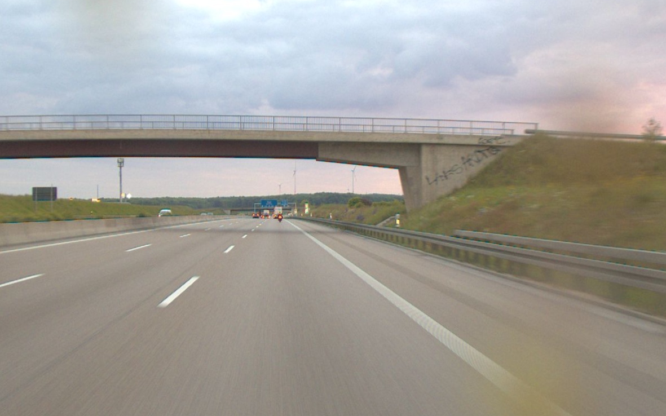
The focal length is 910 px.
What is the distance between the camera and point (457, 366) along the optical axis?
914 centimetres

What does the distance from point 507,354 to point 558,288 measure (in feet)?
27.8

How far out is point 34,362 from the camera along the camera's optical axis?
29.4 feet

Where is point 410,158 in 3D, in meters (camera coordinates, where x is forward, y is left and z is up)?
(68.24, -5.81, 3.55)

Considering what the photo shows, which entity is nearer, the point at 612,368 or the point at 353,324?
the point at 612,368

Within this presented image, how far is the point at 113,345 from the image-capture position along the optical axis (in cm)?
1010

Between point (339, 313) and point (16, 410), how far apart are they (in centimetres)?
729

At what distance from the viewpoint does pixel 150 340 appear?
1053 cm

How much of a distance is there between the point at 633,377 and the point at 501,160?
57.3m

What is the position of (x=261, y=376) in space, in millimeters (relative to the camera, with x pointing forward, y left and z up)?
(8380, 660, -1481)

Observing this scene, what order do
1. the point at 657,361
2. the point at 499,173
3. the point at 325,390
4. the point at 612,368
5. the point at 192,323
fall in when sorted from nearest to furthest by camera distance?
the point at 325,390
the point at 612,368
the point at 657,361
the point at 192,323
the point at 499,173

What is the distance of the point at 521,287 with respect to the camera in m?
19.0

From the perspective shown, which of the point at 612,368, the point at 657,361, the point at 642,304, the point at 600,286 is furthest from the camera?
the point at 600,286

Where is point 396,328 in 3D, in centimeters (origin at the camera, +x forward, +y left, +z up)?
(1198, -83, -151)

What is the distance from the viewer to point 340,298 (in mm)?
15965

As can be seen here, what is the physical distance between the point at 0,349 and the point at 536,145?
58538mm

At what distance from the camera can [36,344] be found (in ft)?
33.1

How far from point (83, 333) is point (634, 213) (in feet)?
66.4

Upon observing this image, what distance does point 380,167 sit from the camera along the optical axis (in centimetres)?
7212

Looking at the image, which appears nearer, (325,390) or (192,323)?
(325,390)

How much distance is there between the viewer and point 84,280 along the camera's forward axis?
1875 cm

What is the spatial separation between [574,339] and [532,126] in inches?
2277

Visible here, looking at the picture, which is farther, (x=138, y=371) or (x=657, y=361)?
(x=657, y=361)
